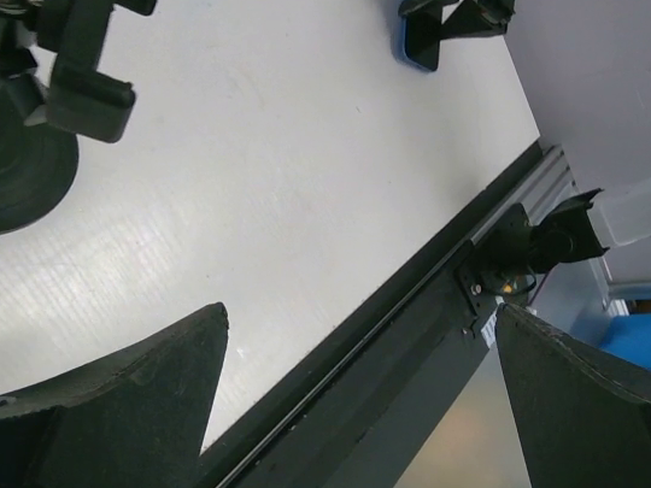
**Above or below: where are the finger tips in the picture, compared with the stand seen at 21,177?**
Below

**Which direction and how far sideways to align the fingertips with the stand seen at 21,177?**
Left 20.7cm

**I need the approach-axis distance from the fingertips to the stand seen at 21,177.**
~13.5cm

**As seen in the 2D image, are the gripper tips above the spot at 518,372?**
Yes

